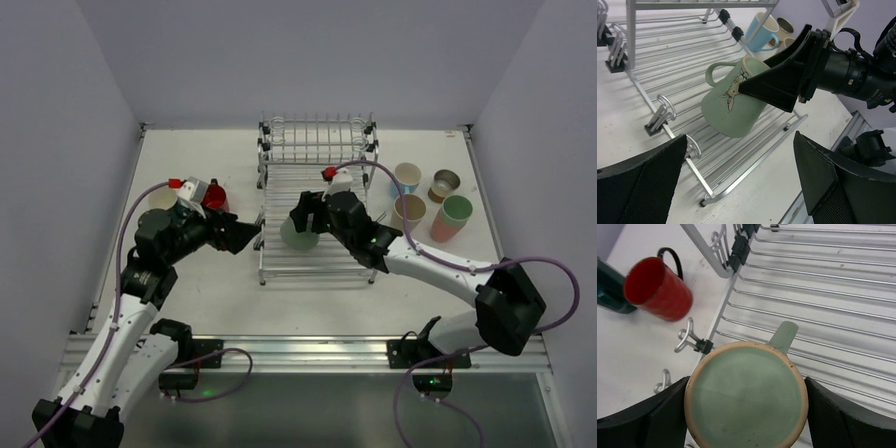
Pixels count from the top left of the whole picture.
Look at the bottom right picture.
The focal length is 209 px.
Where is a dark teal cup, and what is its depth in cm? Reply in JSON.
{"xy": [599, 282], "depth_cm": 35.3}
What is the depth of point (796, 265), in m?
0.350
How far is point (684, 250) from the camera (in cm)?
44.9
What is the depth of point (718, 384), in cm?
12.4
